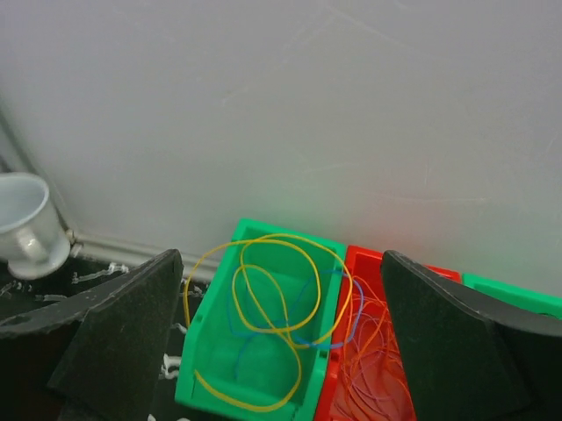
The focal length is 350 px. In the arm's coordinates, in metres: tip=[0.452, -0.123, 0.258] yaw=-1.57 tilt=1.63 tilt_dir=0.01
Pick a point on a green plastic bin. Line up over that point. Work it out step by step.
Green plastic bin: at (258, 376)
Spot straight below the gripper: (268, 396)
Offset right in the picture ≈ -0.010 m
Offset up in the picture ≈ 0.030 m
Picture right, in the arm's axes = (cos(yaw), sin(yaw)) = (cos(-1.57), sin(-1.57)) = (0.001, -1.000)
Picture up, in the arm's axes = (-sin(yaw), cos(yaw)) = (1.000, 0.001)
Move = offset right × picture right + offset up × picture up = -0.010 × (0.001, -1.000) + 0.030 × (1.000, 0.001) = (0.030, 0.010) m
New position = tip + move = (0.452, -0.123) + (0.030, 0.010) = (0.482, -0.113) m
Length of the move = √(0.030² + 0.010²) = 0.032 m
Lined up already (within 0.02 m)? 0.032 ≥ 0.02, so no
